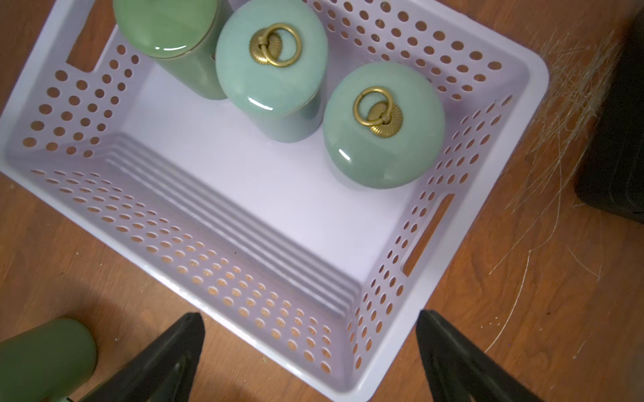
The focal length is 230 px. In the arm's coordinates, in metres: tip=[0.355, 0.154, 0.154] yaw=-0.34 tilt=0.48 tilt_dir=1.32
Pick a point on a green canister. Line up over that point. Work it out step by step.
Green canister: pixel (173, 29)
Where the gripper would land: (319, 252)
Offset right in the picture: about -0.099 m
Offset up in the picture: about 0.158 m
Picture right, in the arm's axes = (cos(yaw), sin(yaw)) = (cos(-0.34), sin(-0.34)) = (0.943, -0.333)
Picture up, in the arm's axes = (-sin(yaw), cos(yaw)) = (0.333, 0.943)
Move = offset right * picture right + offset up * picture up = -0.099 * (0.943, -0.333) + 0.158 * (0.333, 0.943) = (-0.041, 0.182) m
New position = tip + move = (0.355, 0.154) + (-0.041, 0.182) = (0.314, 0.336) m
Distance to move = sqrt((-0.041)^2 + 0.182^2) = 0.187 m
Lined up before the move (within 0.02 m)? 0.187 >= 0.02, so no
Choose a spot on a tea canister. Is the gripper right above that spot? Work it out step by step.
Tea canister: pixel (273, 44)
Where the gripper would land: (319, 252)
Offset right in the picture: about -0.027 m
Offset up in the picture: about 0.140 m
Picture right, in the arm's axes = (cos(yaw), sin(yaw)) = (cos(-0.34), sin(-0.34)) = (0.943, -0.333)
Picture up, in the arm's axes = (-sin(yaw), cos(yaw)) = (0.333, 0.943)
Move = offset right * picture right + offset up * picture up = -0.027 * (0.943, -0.333) + 0.140 * (0.333, 0.943) = (0.021, 0.141) m
New position = tip + move = (0.355, 0.154) + (0.021, 0.141) = (0.376, 0.295) m
Distance to move = sqrt(0.021^2 + 0.141^2) = 0.143 m
Lined up (within 0.02 m)? 0.143 >= 0.02, so no
